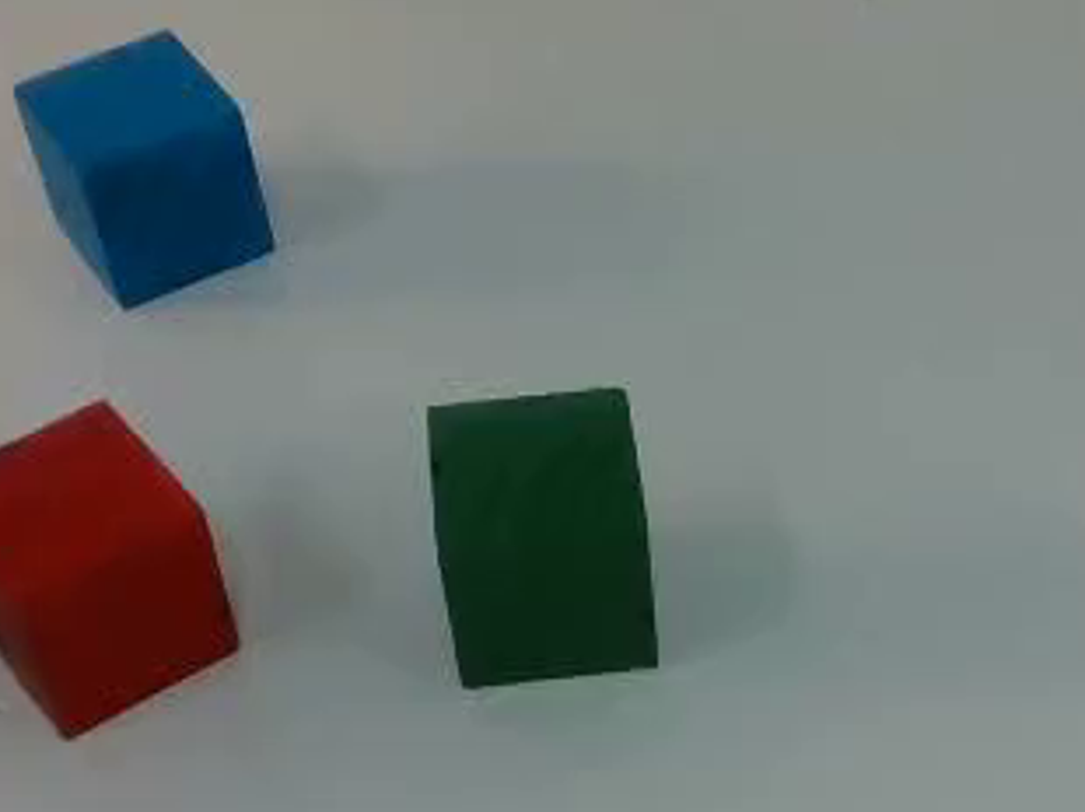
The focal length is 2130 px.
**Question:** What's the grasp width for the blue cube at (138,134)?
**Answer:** approx. 6.4 centimeters

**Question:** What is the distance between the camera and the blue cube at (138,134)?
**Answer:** approx. 59.5 centimeters

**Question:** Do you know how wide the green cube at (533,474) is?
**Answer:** approx. 4.8 centimeters

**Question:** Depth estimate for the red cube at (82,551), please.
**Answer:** approx. 49.1 centimeters

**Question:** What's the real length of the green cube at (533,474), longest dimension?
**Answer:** approx. 6.9 centimeters

